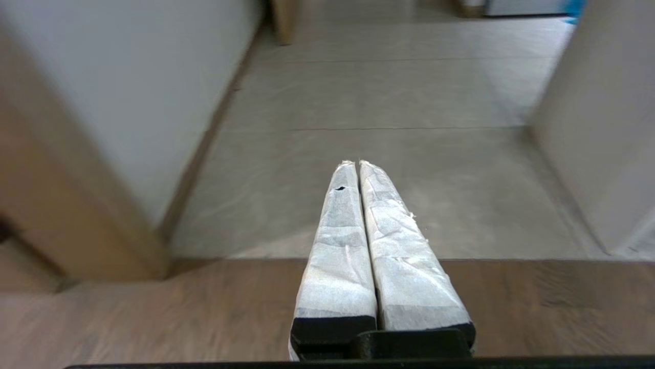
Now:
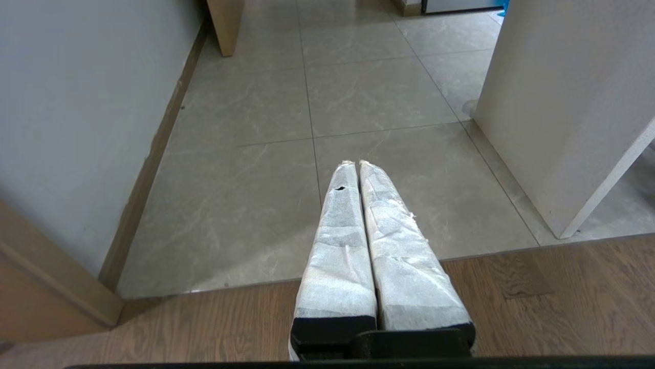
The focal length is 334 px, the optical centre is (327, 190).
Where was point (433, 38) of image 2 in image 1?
[491, 42]
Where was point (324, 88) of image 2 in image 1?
[376, 83]
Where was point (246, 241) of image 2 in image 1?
[289, 218]
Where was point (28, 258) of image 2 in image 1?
[107, 202]
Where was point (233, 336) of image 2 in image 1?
[270, 303]
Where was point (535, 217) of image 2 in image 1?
[584, 229]
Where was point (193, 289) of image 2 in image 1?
[237, 255]
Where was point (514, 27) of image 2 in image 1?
[584, 31]
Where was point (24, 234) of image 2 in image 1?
[106, 181]
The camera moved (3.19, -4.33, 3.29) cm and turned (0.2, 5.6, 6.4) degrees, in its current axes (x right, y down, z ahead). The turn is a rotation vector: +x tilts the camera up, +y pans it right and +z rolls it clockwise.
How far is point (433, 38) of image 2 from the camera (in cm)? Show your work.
In image 1: (491, 42)
Lens distortion: small
Without the rotation = (491, 42) rotated by (-0.2, -5.6, -6.4) degrees = (436, 34)
Parallax in y = 34 - 38 = -4 px, too small to triangulate
Depth ≈ 192.1 cm
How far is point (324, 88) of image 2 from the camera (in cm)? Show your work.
In image 1: (376, 83)
Lens distortion: small
Without the rotation = (376, 83) rotated by (-0.2, -5.6, -6.4) degrees = (331, 82)
Parallax in x = 331 - 324 = 7 px, too small to triangulate
Depth ≈ 159.5 cm
